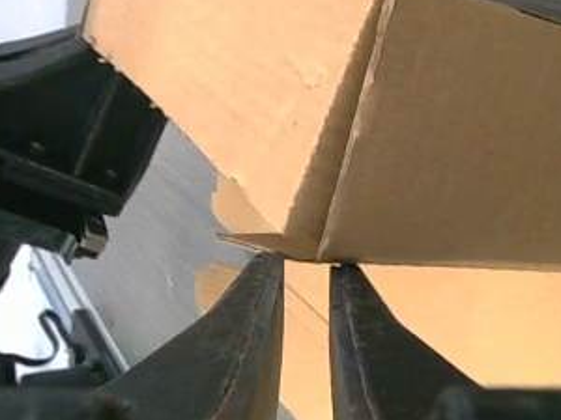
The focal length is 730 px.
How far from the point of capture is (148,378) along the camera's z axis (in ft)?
0.282

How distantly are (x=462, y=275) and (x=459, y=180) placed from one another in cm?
10.5

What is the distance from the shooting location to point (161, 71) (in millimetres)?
202

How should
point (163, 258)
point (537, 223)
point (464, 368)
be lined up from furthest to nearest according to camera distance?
point (163, 258) → point (464, 368) → point (537, 223)

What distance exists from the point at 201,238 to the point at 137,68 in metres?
0.227

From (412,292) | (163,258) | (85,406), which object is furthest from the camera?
(163,258)

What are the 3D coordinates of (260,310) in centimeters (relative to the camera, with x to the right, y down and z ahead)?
(-0.3, 1.5, 11.2)

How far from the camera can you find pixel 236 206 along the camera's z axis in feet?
1.218

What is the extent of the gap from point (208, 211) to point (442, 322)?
20.3cm

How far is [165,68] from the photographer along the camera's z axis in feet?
0.654

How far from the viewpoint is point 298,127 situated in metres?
0.139

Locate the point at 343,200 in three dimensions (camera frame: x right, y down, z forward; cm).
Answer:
(1.2, -0.2, 13.4)

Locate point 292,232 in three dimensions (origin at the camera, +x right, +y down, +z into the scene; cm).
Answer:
(0.2, 0.4, 13.8)

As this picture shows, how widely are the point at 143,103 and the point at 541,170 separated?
16.9 centimetres

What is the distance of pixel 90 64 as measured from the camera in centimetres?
26.7

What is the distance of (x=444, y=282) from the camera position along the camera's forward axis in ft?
0.822

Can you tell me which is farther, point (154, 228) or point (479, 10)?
point (154, 228)

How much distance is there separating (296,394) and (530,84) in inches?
8.85

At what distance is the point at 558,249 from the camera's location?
165mm

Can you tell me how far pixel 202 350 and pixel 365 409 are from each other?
0.029 metres

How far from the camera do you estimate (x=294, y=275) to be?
0.339m

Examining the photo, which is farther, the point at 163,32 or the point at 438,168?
the point at 163,32

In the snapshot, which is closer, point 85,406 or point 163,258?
point 85,406
